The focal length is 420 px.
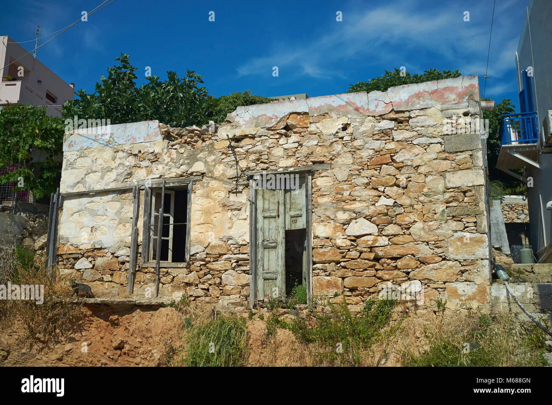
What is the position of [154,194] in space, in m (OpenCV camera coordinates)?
(-2.10, -0.14, 7.33)

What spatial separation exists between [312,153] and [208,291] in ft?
8.87

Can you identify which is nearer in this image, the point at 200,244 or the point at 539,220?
the point at 200,244

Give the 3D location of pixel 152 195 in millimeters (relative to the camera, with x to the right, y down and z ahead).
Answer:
(-2122, -117, 7289)

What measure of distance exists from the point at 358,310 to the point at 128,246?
3.94 m

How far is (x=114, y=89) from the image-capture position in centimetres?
1119

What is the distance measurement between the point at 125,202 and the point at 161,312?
6.80 feet

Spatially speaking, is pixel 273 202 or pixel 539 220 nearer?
pixel 273 202

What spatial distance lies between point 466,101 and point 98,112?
8.24 metres

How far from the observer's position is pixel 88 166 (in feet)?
25.2

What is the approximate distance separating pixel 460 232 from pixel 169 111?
8.35 metres

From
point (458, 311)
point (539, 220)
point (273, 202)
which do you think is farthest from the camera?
point (539, 220)

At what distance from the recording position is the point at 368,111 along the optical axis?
638 centimetres

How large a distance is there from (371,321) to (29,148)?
734 cm

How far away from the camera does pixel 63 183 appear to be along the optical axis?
7.75 m

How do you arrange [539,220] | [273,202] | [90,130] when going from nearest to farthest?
[273,202], [90,130], [539,220]

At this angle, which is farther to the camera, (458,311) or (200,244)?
(200,244)

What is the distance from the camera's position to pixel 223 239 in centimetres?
670

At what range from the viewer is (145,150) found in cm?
739

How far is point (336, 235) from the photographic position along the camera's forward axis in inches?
243

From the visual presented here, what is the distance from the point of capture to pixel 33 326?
589 centimetres

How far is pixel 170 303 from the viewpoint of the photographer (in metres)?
6.55

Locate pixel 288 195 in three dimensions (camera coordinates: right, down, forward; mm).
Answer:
(194, -112, 6559)
